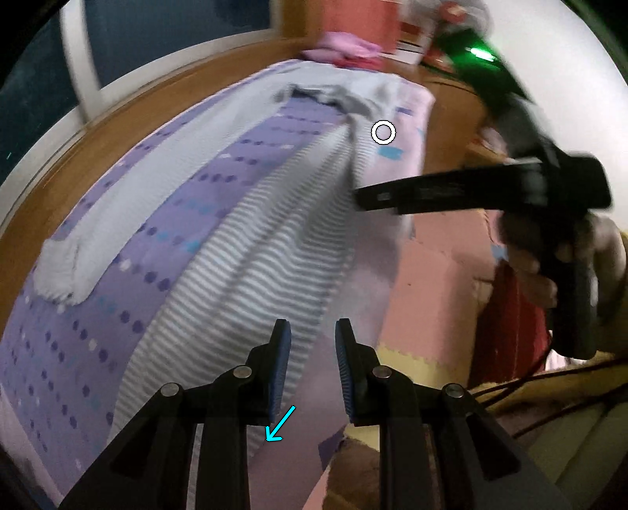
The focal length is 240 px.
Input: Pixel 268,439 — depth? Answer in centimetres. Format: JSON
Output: {"value_cm": 11.8}
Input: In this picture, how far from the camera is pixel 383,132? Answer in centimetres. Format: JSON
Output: {"value_cm": 28.5}
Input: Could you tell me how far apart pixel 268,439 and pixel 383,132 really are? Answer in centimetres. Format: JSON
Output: {"value_cm": 35.5}
